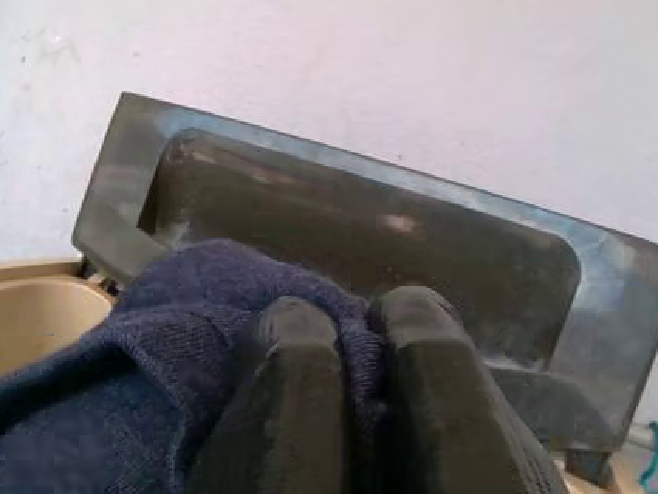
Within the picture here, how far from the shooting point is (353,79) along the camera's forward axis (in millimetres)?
618

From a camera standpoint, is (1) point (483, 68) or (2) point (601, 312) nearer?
(2) point (601, 312)

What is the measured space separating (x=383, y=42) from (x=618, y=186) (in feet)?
0.816

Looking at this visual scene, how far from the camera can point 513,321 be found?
0.424 m

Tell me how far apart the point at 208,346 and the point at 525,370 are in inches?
14.33

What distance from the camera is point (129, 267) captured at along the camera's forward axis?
50.7cm

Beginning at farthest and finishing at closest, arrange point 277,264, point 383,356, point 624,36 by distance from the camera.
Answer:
point 624,36
point 277,264
point 383,356

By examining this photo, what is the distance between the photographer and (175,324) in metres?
0.095

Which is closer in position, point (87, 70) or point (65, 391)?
point (65, 391)

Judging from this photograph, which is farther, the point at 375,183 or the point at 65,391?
the point at 375,183

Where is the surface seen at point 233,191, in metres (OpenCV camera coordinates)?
(-0.075, -0.043, 0.492)

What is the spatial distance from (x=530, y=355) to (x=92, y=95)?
21.17 inches

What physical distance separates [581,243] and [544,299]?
43 mm

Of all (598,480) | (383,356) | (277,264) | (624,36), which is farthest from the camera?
(624,36)

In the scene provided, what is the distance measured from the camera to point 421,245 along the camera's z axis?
445 millimetres

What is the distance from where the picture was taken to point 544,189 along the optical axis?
1.889 feet

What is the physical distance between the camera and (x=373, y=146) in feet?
2.030

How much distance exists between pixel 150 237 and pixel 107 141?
91 millimetres

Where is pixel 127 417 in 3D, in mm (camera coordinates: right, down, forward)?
(-30, 25, 91)

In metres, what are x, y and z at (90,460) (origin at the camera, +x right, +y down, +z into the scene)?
(-0.034, 0.031, 0.088)

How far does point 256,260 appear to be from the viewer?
122 millimetres

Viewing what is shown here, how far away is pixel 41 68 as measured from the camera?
705mm

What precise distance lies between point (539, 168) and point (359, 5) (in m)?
0.227
